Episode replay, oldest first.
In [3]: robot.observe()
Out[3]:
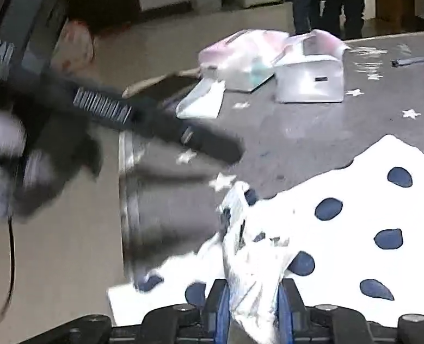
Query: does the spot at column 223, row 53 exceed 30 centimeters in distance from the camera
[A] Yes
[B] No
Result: [A]
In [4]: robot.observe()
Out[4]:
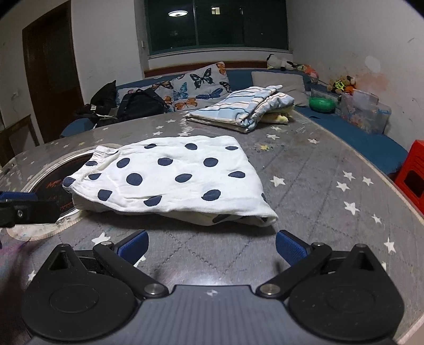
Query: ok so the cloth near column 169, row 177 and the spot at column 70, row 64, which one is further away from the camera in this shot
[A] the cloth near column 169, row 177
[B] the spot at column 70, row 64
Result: [B]
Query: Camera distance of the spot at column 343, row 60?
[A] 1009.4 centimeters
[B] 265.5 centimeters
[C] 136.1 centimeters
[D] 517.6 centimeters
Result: [C]
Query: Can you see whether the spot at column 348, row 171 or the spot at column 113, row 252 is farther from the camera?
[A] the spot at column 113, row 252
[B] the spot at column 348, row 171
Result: [B]
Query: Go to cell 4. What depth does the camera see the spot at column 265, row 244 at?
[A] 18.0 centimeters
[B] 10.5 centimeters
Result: [A]
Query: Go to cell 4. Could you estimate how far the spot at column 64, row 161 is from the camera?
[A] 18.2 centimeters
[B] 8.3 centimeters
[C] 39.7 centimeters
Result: [C]
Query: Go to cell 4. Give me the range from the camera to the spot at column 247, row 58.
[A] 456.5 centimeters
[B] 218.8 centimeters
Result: [B]
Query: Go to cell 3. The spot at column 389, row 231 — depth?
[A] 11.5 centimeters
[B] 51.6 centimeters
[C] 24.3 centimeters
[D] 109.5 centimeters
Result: [C]
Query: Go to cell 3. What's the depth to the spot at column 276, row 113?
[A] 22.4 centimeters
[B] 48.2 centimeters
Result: [B]
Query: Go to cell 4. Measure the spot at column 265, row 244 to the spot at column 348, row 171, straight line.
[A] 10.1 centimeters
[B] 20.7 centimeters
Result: [B]
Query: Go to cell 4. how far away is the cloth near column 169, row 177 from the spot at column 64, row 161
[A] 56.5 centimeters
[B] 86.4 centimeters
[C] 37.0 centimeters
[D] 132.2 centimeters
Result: [C]
